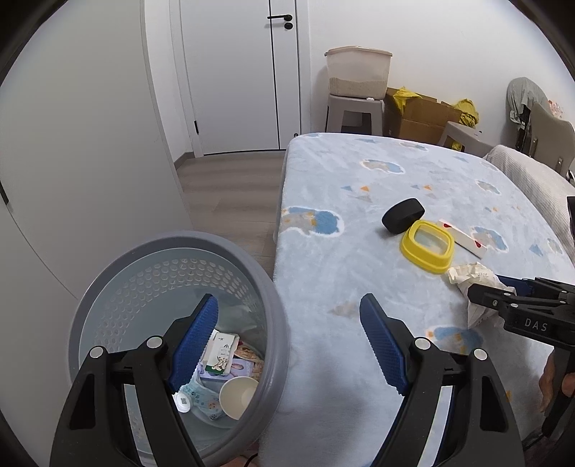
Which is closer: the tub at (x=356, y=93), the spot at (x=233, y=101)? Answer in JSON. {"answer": "tub at (x=356, y=93)"}
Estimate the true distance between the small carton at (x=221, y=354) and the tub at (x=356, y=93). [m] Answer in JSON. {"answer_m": 1.216}
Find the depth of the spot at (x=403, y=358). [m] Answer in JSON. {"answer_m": 0.065}
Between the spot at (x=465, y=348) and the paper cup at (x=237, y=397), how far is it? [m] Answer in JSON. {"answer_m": 0.304}
